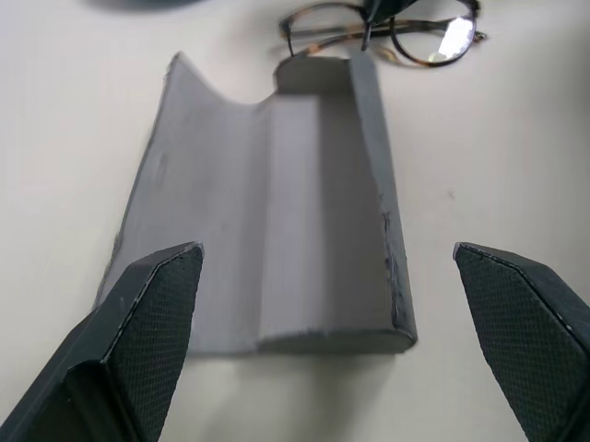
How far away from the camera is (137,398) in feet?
0.206

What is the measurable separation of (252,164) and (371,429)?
0.468 feet

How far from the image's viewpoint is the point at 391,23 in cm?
24.2

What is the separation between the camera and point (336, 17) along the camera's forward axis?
0.856 feet

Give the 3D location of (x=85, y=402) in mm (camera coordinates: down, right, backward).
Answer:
(28, -32, -55)

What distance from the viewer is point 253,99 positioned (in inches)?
9.18

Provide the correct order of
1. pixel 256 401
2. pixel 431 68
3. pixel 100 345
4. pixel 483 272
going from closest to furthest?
pixel 100 345 < pixel 483 272 < pixel 256 401 < pixel 431 68

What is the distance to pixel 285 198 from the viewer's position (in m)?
0.191

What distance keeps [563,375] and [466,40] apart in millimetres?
238

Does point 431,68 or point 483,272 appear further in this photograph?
point 431,68

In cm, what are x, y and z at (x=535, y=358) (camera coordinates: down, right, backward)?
(2.6, 4.5, -6.8)

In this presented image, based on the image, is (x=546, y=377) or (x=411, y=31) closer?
(x=546, y=377)

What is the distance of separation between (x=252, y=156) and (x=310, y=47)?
0.099 metres

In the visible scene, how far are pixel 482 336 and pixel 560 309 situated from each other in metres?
0.029

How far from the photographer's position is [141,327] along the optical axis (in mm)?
65

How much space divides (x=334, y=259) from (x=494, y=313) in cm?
8.3

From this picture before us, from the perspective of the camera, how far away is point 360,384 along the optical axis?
0.137 m

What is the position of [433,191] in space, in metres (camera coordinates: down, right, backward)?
(-0.015, 0.068, -0.179)

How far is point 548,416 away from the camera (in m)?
0.064

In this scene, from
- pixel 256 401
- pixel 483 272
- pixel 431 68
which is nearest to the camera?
pixel 483 272

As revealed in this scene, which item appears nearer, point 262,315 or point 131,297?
point 131,297

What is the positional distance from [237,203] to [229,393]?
0.094 metres

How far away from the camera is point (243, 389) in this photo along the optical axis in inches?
5.63
